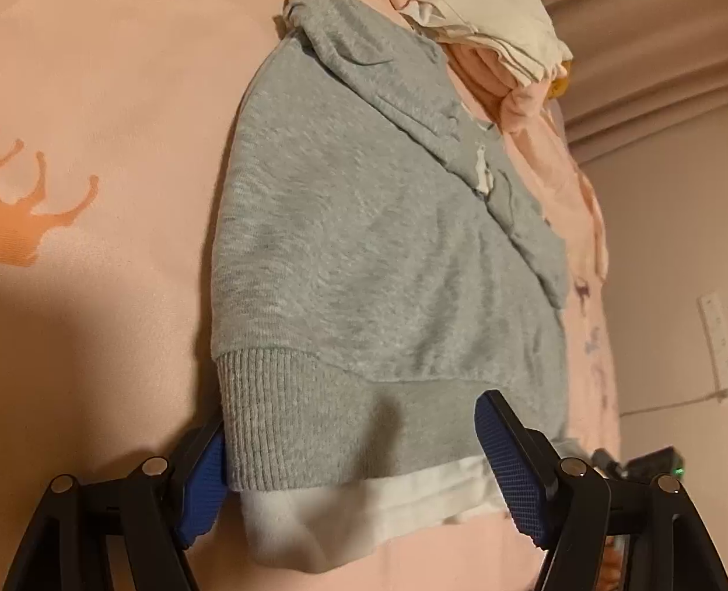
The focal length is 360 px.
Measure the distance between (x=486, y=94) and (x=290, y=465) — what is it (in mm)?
619

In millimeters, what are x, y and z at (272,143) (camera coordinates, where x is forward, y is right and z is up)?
(145, -40, 67)

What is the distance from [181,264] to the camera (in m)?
0.107

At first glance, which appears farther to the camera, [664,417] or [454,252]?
[664,417]

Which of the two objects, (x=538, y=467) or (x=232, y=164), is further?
(x=232, y=164)

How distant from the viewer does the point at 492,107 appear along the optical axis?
536mm

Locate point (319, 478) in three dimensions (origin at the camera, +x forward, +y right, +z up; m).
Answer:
(0.100, -0.014, -0.056)

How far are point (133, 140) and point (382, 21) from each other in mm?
346

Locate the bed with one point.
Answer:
[80, 76]

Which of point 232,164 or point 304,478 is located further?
point 232,164

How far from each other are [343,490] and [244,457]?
1.62 inches

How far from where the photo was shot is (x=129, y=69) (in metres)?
0.105

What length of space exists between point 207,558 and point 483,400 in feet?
0.329

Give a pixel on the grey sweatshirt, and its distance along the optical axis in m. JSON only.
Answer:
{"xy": [371, 251], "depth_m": 0.173}

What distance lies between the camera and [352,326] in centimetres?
14.4

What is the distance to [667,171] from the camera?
3.781ft

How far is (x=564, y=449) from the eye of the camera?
0.297 meters

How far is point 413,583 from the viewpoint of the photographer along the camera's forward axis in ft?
0.426

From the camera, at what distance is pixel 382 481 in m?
0.124
